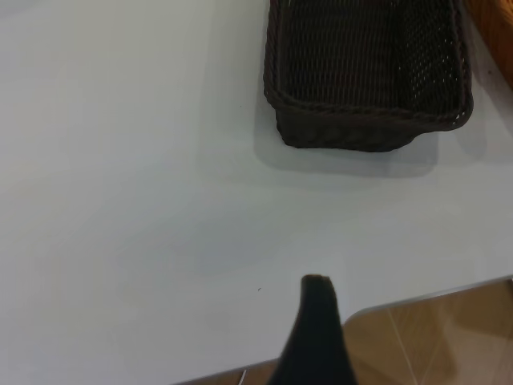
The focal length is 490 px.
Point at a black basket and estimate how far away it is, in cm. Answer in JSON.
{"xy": [369, 80], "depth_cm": 57.9}
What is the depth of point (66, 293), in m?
0.48
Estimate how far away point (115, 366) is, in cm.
44.9
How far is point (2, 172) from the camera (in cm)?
53.4
